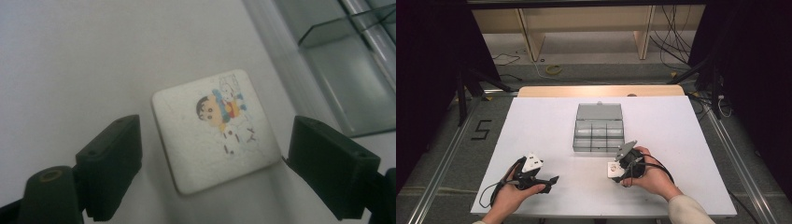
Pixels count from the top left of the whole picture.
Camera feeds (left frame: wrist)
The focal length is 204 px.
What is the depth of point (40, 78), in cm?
11.8
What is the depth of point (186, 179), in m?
0.106
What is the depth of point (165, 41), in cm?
13.0
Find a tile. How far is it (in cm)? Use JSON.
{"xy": [215, 129], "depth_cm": 11.1}
